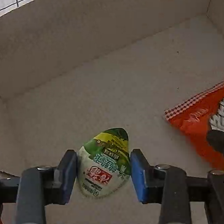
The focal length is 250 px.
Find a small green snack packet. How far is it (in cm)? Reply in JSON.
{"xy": [104, 168], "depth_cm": 13.5}
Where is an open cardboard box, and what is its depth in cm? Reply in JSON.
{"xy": [92, 31], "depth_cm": 23.4}
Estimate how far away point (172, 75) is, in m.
0.256
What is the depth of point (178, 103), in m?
0.243
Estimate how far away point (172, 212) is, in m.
0.067
